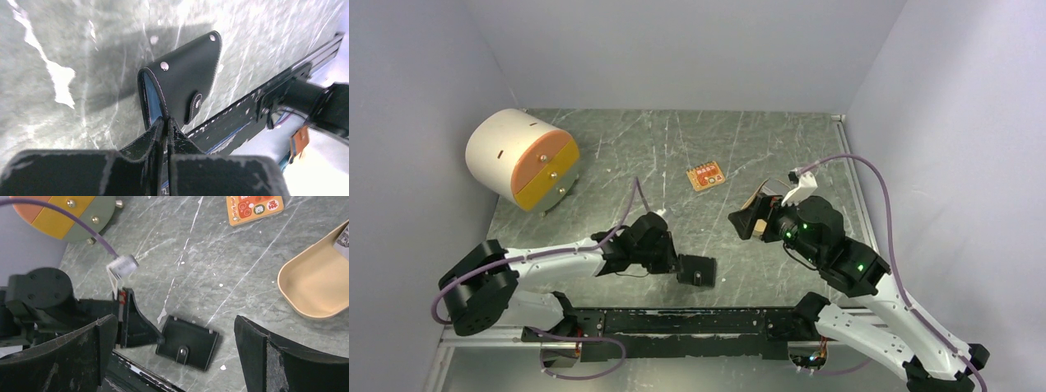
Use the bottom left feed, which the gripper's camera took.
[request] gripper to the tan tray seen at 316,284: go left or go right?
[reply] Right.
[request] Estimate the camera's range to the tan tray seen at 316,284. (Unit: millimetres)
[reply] 335 mm.
